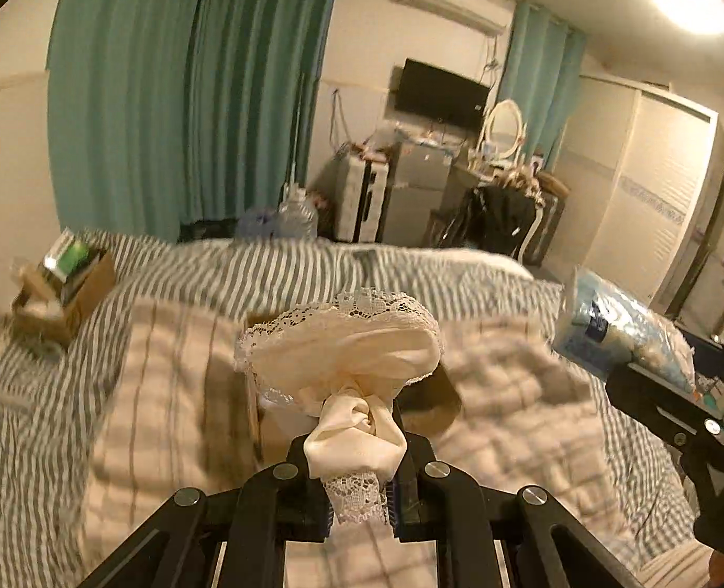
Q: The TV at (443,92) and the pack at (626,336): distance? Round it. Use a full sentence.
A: Measured in 3D, the distance from the TV at (443,92) to the pack at (626,336) is 2.57 metres.
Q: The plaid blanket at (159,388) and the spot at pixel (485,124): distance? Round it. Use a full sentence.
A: Measured in 3D, the distance from the plaid blanket at (159,388) to the spot at pixel (485,124) is 2.74 metres.
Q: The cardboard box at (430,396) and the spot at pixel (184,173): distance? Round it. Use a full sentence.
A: Measured in 3D, the distance from the cardboard box at (430,396) to the spot at pixel (184,173) is 2.37 metres.
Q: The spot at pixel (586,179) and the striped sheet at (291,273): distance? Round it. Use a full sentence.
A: Measured in 3D, the distance from the spot at pixel (586,179) to the striped sheet at (291,273) is 2.86 metres.
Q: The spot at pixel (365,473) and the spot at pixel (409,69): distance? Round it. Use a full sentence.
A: Measured in 3D, the distance from the spot at pixel (365,473) to the spot at pixel (409,69) is 2.52 metres.
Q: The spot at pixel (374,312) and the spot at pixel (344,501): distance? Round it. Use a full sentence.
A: Measured in 3D, the distance from the spot at pixel (374,312) to the spot at pixel (344,501) is 0.05 metres.
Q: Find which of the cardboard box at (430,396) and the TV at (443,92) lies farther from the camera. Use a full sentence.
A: Checking the cardboard box at (430,396) against the TV at (443,92), the farther from the camera turns out to be the TV.
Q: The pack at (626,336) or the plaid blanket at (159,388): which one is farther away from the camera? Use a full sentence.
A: Between the plaid blanket at (159,388) and the pack at (626,336), the one that lies farther from the camera is the plaid blanket.
